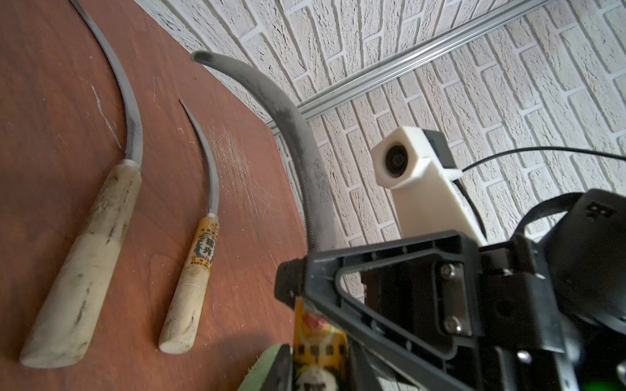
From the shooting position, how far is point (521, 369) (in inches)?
3.72

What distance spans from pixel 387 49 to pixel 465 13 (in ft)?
0.648

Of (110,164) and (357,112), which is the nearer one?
(110,164)

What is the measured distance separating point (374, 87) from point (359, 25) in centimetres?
18.3

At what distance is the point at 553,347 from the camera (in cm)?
8.9

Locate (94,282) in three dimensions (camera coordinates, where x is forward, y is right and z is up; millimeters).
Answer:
(139, -121, -45)

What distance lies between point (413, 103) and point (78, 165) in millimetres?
679

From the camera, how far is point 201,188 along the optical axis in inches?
11.89

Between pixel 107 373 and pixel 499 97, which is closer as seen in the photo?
pixel 107 373

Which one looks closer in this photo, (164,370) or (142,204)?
(164,370)

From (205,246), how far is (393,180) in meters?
0.182

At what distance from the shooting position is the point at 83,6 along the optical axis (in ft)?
0.793

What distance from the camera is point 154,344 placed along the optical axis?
179 millimetres

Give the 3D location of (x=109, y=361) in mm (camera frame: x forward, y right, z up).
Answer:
(150, -125, -96)

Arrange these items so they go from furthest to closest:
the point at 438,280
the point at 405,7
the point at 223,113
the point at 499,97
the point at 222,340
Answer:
the point at 499,97 > the point at 405,7 > the point at 223,113 > the point at 222,340 > the point at 438,280

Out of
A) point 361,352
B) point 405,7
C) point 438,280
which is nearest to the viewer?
point 361,352

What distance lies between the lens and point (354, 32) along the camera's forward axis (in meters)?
0.539

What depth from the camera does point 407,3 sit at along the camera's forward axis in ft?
1.697

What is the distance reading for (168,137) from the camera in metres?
0.281

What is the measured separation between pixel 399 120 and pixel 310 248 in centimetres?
65.4

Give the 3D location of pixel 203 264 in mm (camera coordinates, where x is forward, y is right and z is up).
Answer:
(224, -99, -60)

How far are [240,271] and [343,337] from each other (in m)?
0.257

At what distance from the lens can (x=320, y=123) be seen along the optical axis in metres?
0.718
